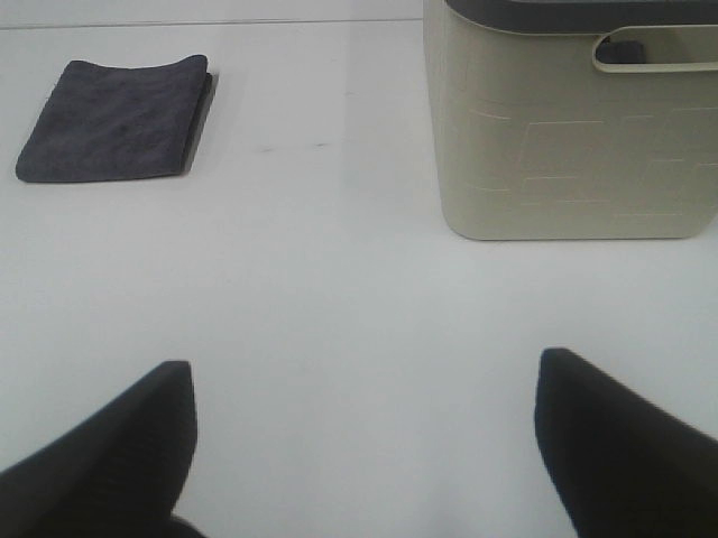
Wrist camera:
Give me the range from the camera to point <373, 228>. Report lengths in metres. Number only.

0.459

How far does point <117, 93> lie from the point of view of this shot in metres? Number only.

0.564

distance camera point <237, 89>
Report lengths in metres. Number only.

0.591

